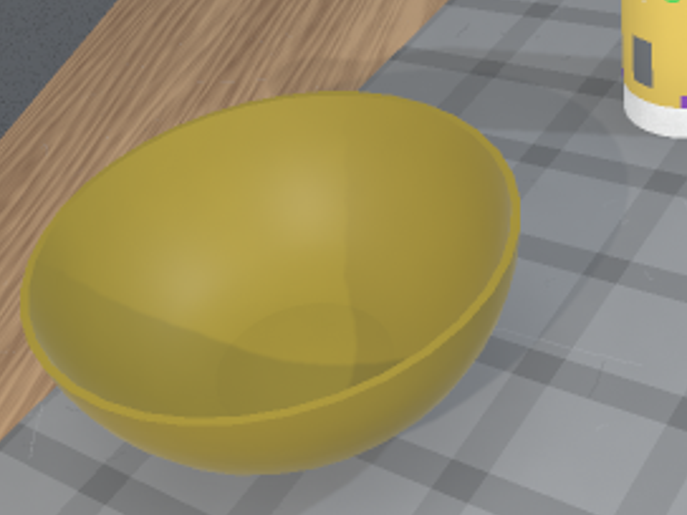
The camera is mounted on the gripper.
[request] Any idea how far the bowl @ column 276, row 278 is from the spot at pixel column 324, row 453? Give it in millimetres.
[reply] About 131mm.
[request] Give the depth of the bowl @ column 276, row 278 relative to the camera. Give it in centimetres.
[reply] About 45.2cm.
